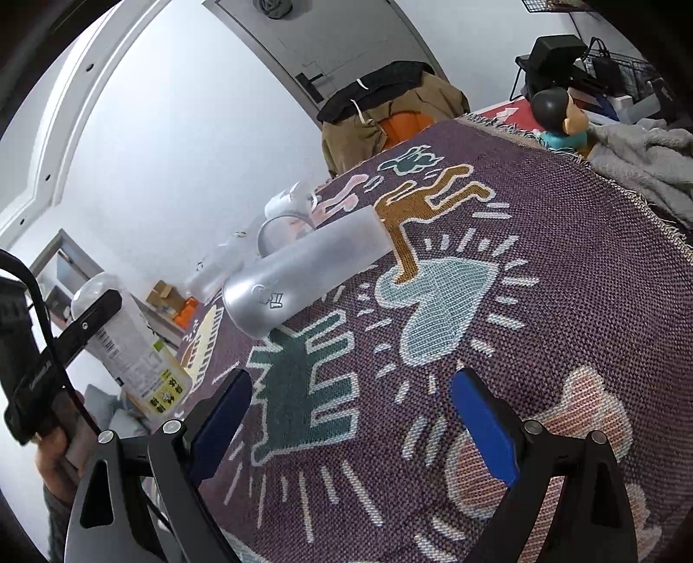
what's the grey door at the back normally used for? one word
entry
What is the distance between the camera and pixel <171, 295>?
2.221 metres
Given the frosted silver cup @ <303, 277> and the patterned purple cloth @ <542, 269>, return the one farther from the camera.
The frosted silver cup
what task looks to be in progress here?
picking up or sorting bottles and cups
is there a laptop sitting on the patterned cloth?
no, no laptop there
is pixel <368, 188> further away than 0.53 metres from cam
No
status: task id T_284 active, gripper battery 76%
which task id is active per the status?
T_284
